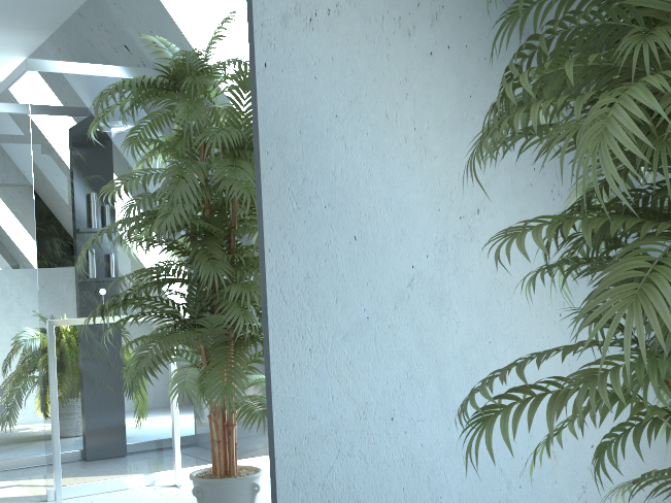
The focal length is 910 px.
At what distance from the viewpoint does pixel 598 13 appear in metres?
1.77

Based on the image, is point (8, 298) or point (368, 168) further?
point (368, 168)

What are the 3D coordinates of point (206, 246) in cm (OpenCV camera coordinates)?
(-33, -1, 232)

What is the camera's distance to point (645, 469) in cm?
314

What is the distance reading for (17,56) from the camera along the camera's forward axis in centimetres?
208

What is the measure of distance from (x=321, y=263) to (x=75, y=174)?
0.70 m

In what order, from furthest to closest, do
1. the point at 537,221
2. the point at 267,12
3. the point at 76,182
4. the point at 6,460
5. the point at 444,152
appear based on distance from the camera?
the point at 444,152 > the point at 267,12 > the point at 76,182 > the point at 6,460 > the point at 537,221

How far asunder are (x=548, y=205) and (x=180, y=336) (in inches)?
52.1

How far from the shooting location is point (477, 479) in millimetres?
2735

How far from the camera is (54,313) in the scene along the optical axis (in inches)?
82.3

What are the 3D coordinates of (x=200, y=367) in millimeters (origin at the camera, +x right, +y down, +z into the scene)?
(-341, 293, 2284)

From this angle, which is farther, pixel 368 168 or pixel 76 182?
pixel 368 168

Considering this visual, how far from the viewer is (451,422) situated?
2.69m

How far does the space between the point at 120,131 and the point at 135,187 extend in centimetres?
14

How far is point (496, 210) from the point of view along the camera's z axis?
2840mm

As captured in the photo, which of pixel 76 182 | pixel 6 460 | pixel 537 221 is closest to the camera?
pixel 537 221

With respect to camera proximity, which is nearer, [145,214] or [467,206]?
[145,214]

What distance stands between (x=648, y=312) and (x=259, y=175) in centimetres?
130

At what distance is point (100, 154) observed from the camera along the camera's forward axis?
7.14 ft

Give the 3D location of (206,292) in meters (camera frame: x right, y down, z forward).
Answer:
(-0.33, 0.10, 2.31)

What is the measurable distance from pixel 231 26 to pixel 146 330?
2.70ft

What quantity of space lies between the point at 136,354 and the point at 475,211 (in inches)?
45.1

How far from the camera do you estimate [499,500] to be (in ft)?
9.11
